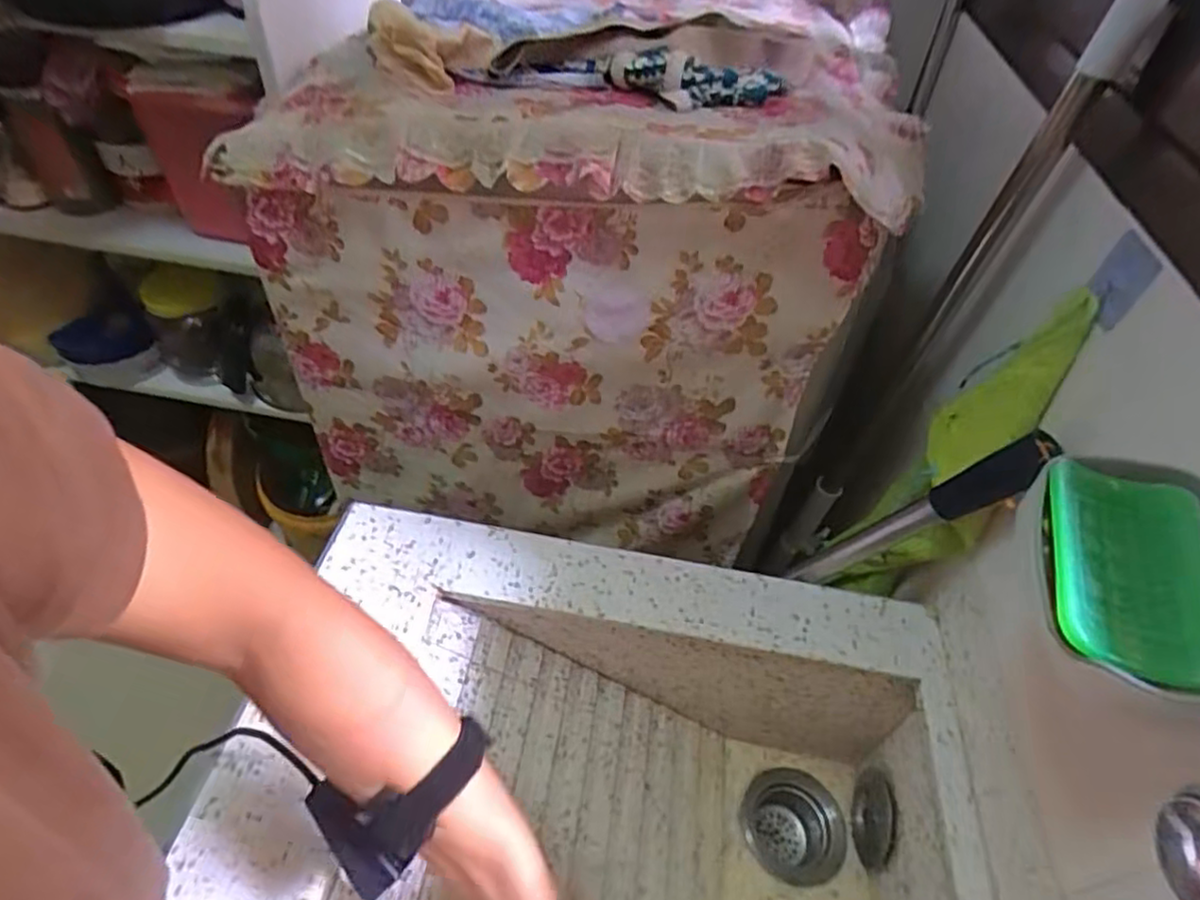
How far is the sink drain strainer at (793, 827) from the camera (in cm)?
69.9
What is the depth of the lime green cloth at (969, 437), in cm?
61.0
